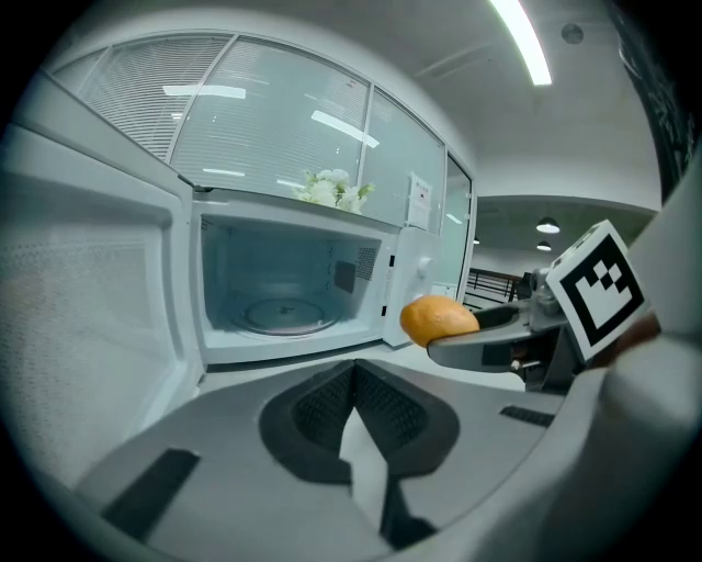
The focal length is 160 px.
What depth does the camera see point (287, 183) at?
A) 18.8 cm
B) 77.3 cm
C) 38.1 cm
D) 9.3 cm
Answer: B
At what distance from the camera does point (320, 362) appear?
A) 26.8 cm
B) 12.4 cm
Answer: A
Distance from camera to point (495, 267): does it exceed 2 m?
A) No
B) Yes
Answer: B
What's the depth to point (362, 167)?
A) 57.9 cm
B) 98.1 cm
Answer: B
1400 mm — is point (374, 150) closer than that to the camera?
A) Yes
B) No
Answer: A
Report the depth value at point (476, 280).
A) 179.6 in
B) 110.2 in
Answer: B
